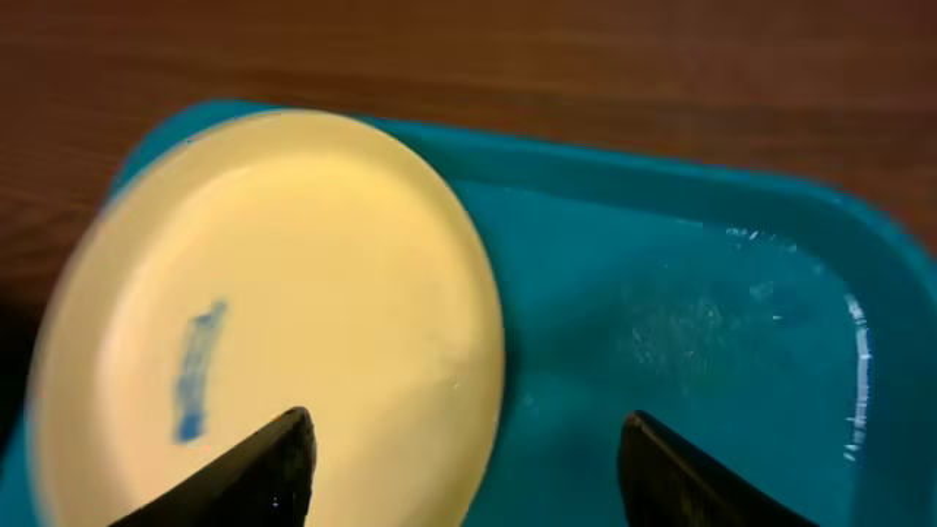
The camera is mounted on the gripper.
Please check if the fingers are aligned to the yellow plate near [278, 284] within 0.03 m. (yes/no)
No
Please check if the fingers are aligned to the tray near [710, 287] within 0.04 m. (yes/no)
No
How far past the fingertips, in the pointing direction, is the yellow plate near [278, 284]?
0.095 m
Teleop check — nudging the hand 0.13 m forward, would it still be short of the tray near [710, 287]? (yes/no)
No
